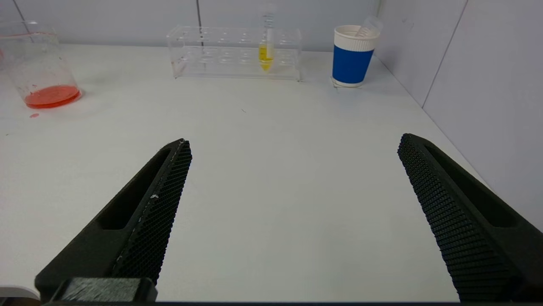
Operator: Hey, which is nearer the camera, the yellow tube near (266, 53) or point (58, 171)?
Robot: point (58, 171)
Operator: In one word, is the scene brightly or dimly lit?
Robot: Brightly
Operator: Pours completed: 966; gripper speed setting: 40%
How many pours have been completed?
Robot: 966 pours have been completed.
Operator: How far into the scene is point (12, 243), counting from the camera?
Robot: 23.6 cm
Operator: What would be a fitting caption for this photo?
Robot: A robot gripper's view of a white work surface with some lab items and a paper cup near its edges.
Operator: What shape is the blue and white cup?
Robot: It is a round cup that tapers, being wider at the top than at the bottom.
